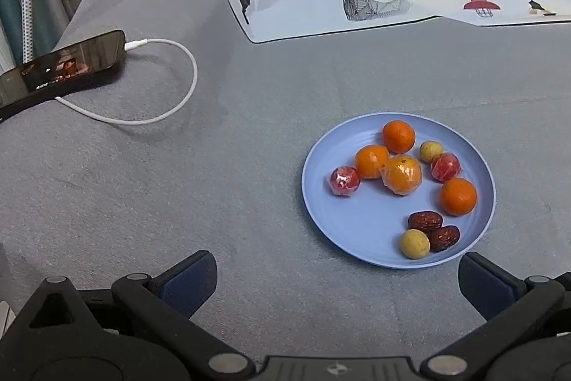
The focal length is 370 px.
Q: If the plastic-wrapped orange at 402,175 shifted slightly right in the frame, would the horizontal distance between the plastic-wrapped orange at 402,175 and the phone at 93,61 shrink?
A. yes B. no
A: B. no
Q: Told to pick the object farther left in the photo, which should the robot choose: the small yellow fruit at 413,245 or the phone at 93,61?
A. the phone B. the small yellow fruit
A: A. the phone
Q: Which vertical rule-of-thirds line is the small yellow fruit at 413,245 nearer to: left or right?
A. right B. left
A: A. right
